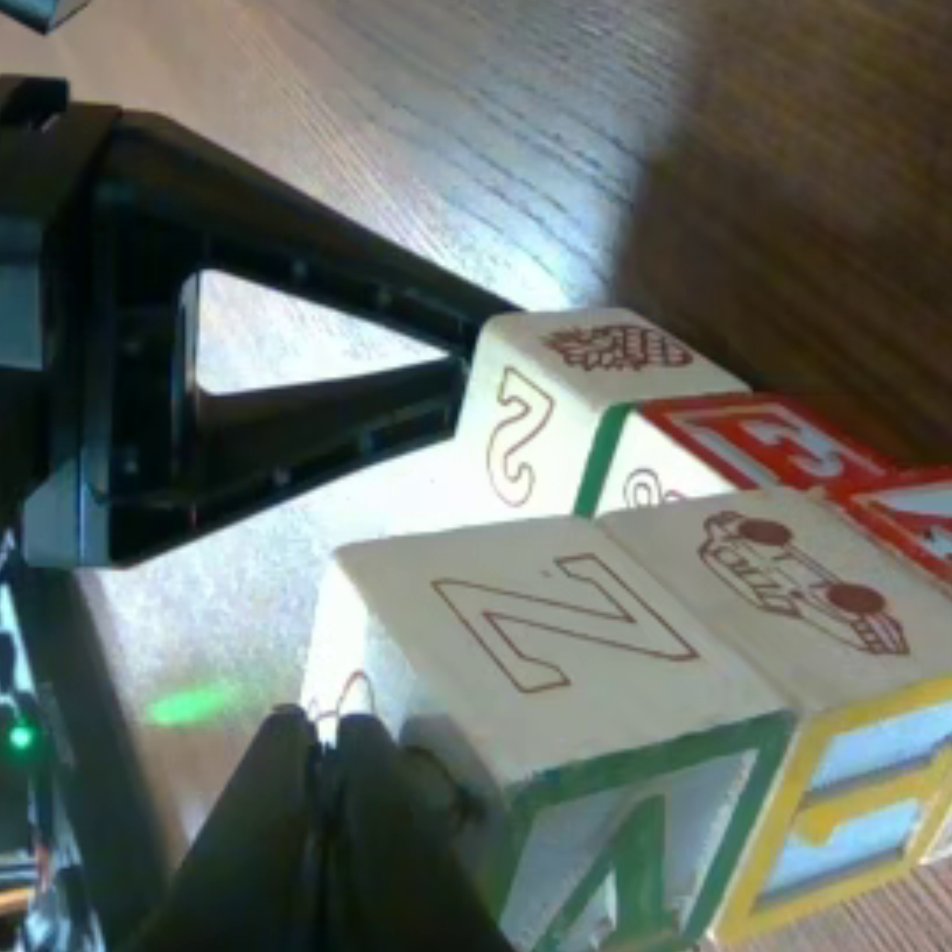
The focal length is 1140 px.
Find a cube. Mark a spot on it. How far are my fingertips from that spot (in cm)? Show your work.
Where the fingertips would meet: at (323, 771), depth ~ 9.5 cm
Cube: at (589, 722), depth ~ 9.0 cm
Forward = object depth - fingertip depth = 9.0 - 9.5 = -0.5 cm
Right of the fingertips ~ 2.1 cm
Down from the fingertips ~ -0.5 cm
Straight-line distance = sqrt(forward**2 + right**2 + down**2) = sqrt((-0.5)**2 + 2.1**2 + (-0.5)**2) = 2.2 cm
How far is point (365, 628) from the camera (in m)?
0.100
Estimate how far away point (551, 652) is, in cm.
9.7
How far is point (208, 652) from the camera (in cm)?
38.8
